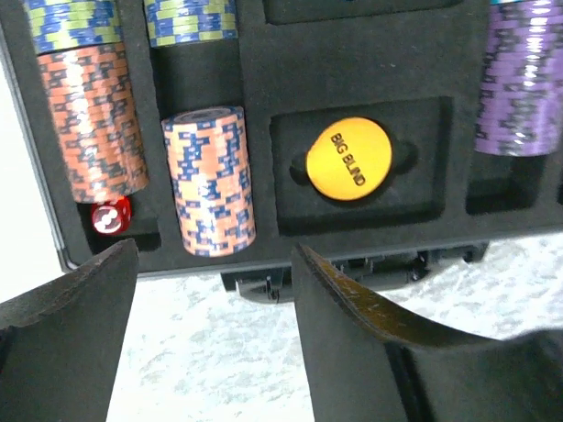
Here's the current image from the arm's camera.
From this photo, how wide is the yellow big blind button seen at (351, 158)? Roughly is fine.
About 47 millimetres.

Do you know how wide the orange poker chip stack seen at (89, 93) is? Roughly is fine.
Maybe 36 millimetres.

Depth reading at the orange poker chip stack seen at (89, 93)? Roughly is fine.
The orange poker chip stack seen at (89, 93) sits about 170 millimetres away.

